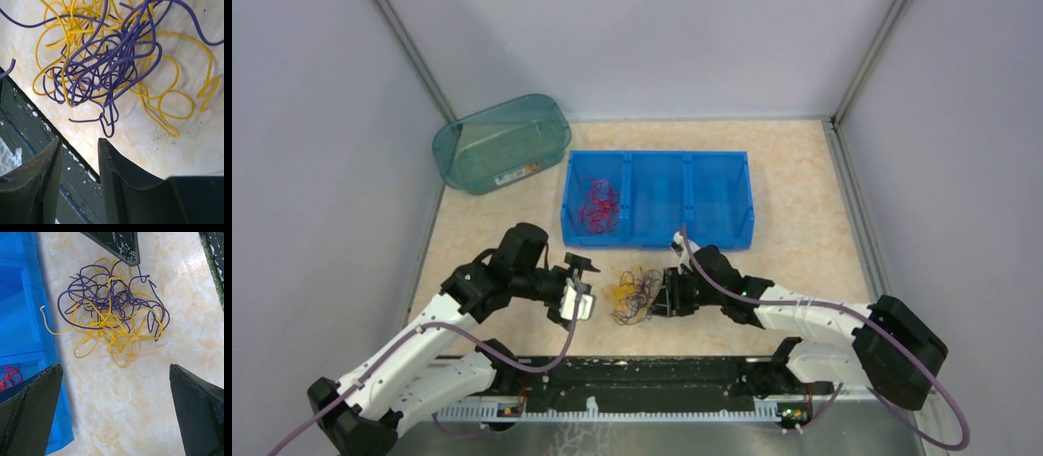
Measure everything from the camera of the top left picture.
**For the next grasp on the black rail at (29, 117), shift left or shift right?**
Left

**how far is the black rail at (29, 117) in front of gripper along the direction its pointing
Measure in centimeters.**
About 11.8 centimeters

